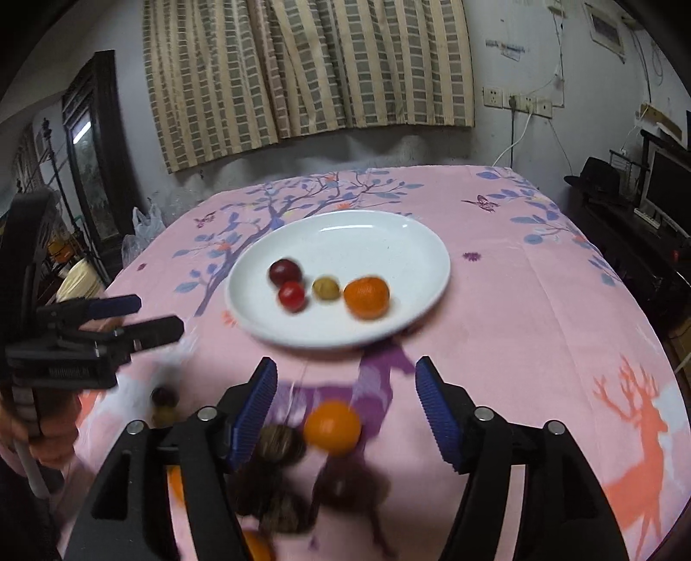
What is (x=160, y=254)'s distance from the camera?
46.2 cm

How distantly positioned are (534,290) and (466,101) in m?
0.833

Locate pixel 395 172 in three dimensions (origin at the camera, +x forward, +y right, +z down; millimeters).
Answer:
(587, 116, -292)

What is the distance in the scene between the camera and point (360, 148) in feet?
3.264

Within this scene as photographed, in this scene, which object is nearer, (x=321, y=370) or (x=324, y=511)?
(x=324, y=511)

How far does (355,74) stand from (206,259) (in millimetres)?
836

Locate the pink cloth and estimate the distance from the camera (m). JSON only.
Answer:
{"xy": [539, 311], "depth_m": 0.223}

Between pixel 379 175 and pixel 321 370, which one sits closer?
pixel 321 370

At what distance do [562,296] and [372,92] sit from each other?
3.010 feet

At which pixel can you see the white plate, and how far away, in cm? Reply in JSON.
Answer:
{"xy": [414, 241], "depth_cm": 33.2}

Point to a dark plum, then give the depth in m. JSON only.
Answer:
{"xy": [284, 271], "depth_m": 0.284}

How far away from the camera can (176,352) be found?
25.8 cm

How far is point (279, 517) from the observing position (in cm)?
11.5

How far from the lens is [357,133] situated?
0.954 metres

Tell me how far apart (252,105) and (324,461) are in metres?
1.070

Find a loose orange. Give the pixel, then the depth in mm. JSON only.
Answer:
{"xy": [332, 427], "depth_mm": 155}

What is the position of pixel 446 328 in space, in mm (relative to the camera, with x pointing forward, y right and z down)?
(234, 92, 32)

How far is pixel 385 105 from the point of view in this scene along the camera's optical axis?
0.795 meters

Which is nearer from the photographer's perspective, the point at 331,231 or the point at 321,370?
the point at 321,370

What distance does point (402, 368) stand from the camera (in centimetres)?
21.3

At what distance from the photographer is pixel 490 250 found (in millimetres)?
312
